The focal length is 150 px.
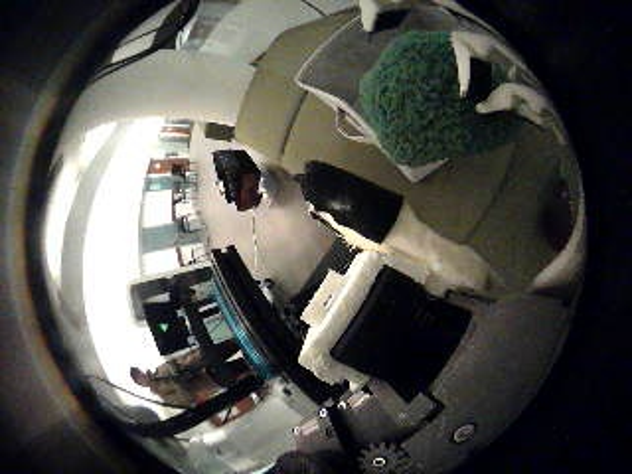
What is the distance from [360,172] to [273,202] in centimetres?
109.1

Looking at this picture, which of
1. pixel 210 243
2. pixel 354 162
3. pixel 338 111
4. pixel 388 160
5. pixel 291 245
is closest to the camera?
pixel 338 111

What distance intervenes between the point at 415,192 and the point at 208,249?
4857 millimetres

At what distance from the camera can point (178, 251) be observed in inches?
135.23

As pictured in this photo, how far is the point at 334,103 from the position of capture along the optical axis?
0.607 feet

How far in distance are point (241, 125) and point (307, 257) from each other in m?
0.972

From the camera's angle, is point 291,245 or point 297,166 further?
point 291,245

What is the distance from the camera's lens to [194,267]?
2.735 metres

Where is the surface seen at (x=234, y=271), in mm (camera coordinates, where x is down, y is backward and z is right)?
(68, -239, -143)

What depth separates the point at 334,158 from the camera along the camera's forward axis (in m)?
0.353

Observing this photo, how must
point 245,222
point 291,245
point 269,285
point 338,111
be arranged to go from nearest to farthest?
point 338,111, point 291,245, point 269,285, point 245,222

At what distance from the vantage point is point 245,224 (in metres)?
1.731

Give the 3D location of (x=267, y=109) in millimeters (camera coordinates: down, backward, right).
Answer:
(-520, -490, -198)

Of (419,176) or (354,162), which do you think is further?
(354,162)

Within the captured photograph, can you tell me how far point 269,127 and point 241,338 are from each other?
0.681 meters

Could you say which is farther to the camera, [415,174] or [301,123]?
[301,123]

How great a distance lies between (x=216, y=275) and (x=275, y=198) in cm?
110.1

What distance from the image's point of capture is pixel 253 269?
1777 millimetres

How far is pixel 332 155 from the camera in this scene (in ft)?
1.162

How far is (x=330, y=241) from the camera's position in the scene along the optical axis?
956 mm

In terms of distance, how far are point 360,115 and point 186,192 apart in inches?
238.10

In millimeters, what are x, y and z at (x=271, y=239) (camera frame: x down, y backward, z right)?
(64, -1391, -415)

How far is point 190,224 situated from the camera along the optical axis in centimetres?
383.3
